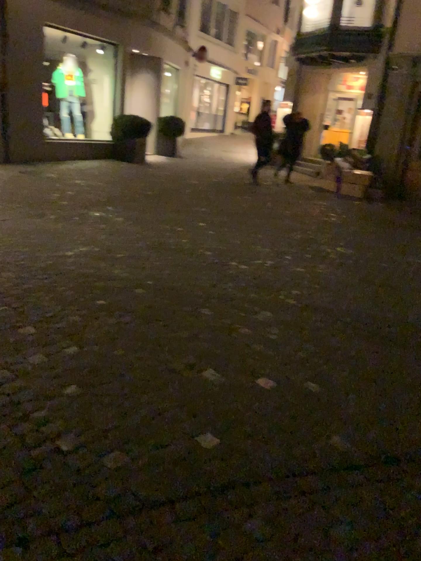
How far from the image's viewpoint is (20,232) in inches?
187

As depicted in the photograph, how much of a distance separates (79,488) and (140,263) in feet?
8.90

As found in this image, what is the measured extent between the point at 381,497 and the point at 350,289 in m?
2.60

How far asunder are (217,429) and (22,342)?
1284 mm

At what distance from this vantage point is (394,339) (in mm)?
3385

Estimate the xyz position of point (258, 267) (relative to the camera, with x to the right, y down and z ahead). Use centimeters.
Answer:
(48, -7, 457)

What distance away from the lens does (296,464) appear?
80.2 inches

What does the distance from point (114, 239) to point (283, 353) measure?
2.59m

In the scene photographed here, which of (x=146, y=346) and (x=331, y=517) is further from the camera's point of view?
(x=146, y=346)

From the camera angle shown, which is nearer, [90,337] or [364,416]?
[364,416]

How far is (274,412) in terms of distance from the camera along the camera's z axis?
2371 mm

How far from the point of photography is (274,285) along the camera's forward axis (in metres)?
4.15

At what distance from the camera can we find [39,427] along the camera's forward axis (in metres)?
2.04

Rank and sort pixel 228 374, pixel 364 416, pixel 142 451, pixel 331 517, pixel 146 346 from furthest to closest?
pixel 146 346 → pixel 228 374 → pixel 364 416 → pixel 142 451 → pixel 331 517

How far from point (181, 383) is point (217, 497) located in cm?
78

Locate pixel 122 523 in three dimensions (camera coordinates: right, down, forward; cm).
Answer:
(-30, 87, 163)

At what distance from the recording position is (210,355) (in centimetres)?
283

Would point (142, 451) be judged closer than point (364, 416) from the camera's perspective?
Yes

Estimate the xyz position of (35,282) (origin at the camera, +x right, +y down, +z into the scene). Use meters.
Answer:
(-1.33, 0.06, 3.56)

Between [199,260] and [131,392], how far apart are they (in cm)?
234

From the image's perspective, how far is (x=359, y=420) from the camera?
2.39 meters

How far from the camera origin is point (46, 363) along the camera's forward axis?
252cm

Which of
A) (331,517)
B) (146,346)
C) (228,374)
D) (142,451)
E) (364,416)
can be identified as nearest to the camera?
(331,517)
